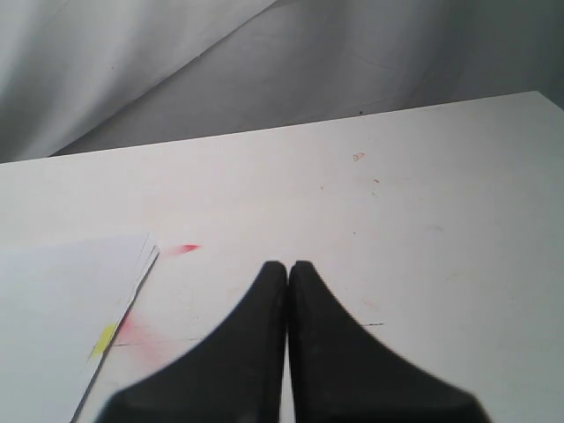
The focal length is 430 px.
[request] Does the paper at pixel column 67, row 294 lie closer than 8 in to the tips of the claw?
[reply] No.
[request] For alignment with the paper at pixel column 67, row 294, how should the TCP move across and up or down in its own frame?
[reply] Left by 8.0 in and down by 6.4 in.
